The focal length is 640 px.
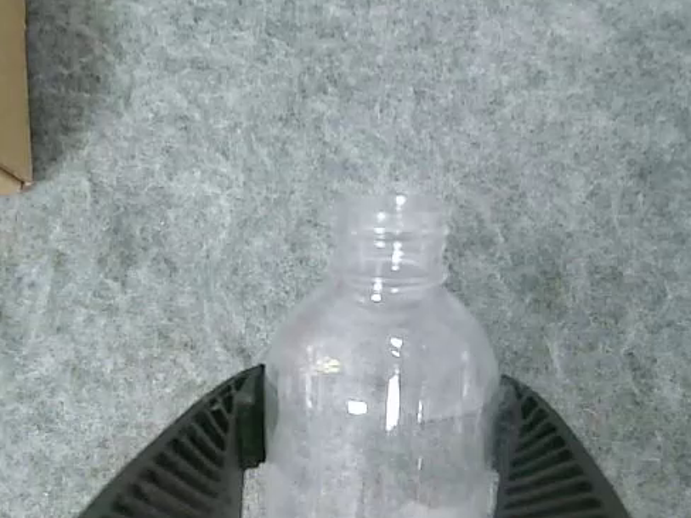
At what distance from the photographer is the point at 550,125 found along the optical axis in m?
0.19

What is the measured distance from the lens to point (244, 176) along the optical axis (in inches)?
7.47

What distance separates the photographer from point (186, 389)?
0.18 metres

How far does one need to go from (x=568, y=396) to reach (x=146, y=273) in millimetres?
124

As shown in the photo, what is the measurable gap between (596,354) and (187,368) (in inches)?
4.52

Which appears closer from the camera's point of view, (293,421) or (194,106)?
(293,421)

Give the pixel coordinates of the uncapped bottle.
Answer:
[387, 275]

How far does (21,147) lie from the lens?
7.22 inches

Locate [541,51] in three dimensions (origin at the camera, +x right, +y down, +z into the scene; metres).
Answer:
(0.059, -0.062, 0.193)

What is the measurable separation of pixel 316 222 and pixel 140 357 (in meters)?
0.06

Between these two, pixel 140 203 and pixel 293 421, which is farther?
pixel 140 203

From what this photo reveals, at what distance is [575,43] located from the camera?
0.634 ft

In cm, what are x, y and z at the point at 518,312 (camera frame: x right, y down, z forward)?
(4.9, 1.5, 17.9)

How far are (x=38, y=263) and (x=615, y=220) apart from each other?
0.544 ft

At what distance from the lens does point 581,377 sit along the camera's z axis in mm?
174

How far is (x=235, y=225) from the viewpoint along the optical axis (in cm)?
18.7

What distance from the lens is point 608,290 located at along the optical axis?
179 millimetres
